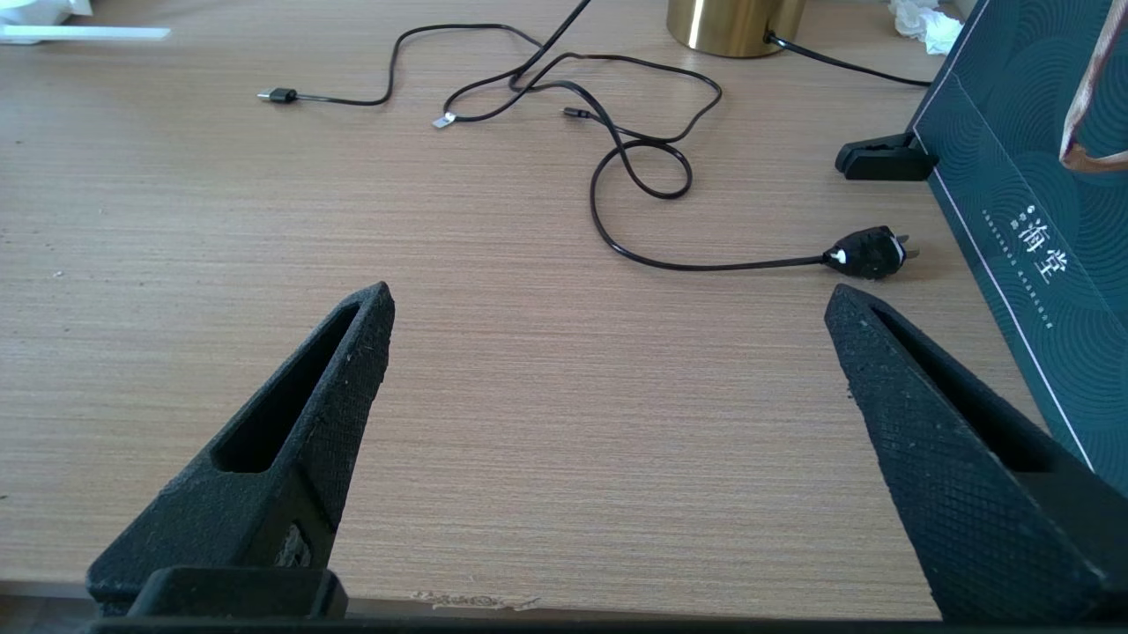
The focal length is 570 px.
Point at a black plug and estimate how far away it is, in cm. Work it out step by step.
Location: (867, 256)
Endpoints: (859, 231), (880, 278)
Apparent size = √((880 − 859)² + (278 − 231)²) = 51 px
Actual size ≈ 3.1 cm
Depth = focal length × actual size ÷ apparent size = 570 × 3.1 ÷ 51 = 34.6 cm
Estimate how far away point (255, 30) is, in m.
0.518
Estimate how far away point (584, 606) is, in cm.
23.9
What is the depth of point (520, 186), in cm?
39.2
